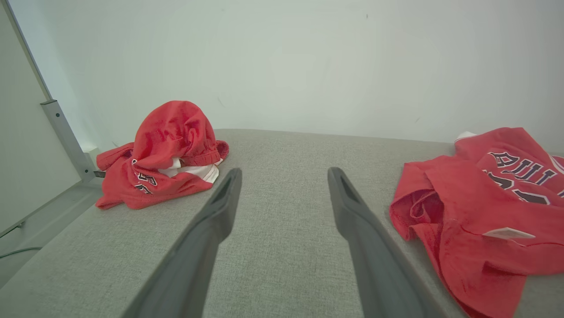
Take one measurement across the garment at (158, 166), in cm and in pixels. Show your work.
Actual size ≈ 11.4 cm
Opposite edges: (145, 118), (168, 198)
Size in pixels = √((168 - 145)² + (198 - 118)²) = 83 px
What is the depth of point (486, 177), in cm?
25.9
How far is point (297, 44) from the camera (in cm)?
56.3
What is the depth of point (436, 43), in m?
0.51
